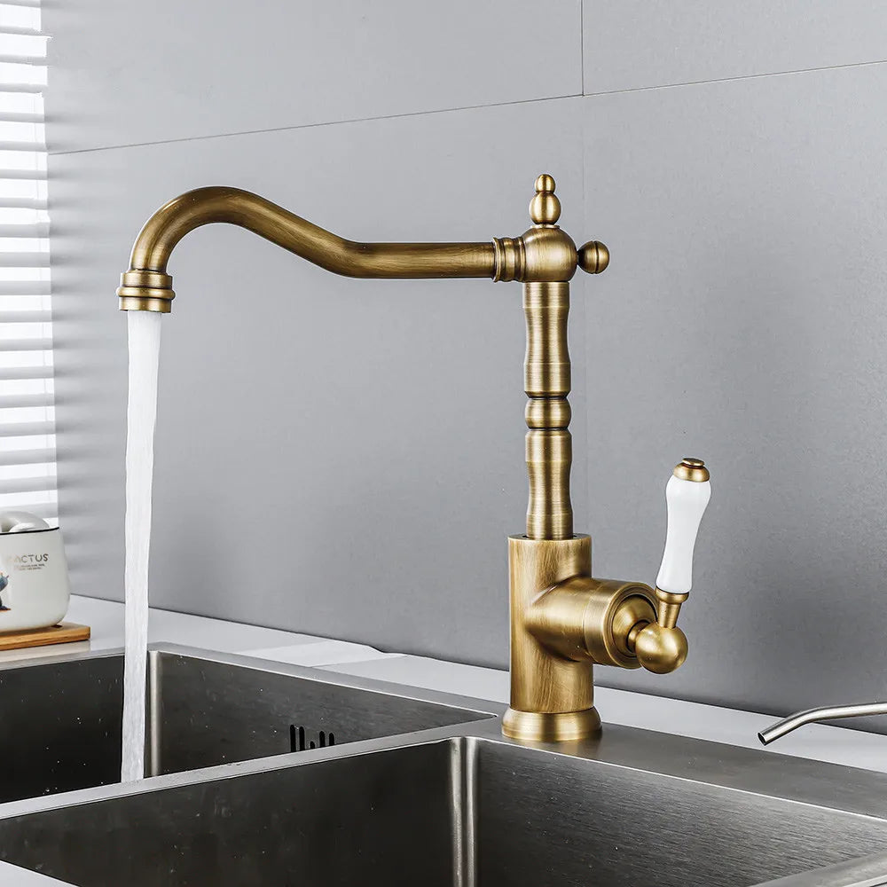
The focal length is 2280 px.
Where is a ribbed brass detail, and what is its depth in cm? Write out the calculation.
Position in the image: (550, 409)
Opposite edges: (546, 283), (550, 538)
Apparent span = √((550 − 546)² + (538 − 283)²) = 255 px
Physical span ≈ 13.1 cm
Distance from the camera = focal length × physical span / apparent span = 2280 × 13.1 / 255 = 117.1 cm
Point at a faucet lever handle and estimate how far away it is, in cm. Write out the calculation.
Position in the image: (675, 567)
Opposite edges: (657, 673), (694, 459)
Apparent span = √((694 − 657)² + (673 − 459)²) = 217 px
Physical span ≈ 10.6 cm
Distance from the camera = focal length × physical span / apparent span = 2280 × 10.6 / 217 = 111.4 cm
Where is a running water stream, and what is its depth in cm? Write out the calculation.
Position in the image: (138, 528)
Opposite edges: (131, 780), (145, 311)
Apparent span = √((145 − 131)² + (780 − 311)²) = 469 px
Physical span ≈ 24.0 cm
Distance from the camera = focal length × physical span / apparent span = 2280 × 24.0 / 469 = 116.7 cm
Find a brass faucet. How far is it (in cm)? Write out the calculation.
Position in the image: (547, 543)
Opposite edges: (232, 188), (667, 667)
Apparent span = √((667 − 232)² + (667 − 188)²) = 647 px
Physical span ≈ 32.9 cm
Distance from the camera = focal length × physical span / apparent span = 2280 × 32.9 / 647 = 115.9 cm
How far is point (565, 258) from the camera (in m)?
1.166
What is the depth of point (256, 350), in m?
1.571
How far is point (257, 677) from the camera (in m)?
1.360
